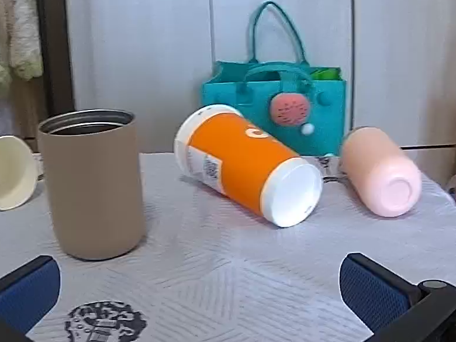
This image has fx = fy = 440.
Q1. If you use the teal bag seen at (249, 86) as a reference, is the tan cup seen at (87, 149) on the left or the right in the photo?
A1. left

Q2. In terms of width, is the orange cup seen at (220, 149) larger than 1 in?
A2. yep

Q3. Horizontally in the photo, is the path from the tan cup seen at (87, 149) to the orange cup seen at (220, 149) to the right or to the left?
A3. right

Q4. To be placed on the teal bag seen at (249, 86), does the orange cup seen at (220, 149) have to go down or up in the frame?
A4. up

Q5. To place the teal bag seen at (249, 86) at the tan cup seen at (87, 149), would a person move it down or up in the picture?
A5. down

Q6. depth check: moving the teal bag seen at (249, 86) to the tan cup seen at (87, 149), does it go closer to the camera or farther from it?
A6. closer

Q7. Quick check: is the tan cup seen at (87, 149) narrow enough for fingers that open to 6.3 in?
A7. yep

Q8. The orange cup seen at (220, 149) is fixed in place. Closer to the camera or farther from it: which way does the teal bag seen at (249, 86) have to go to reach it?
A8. closer

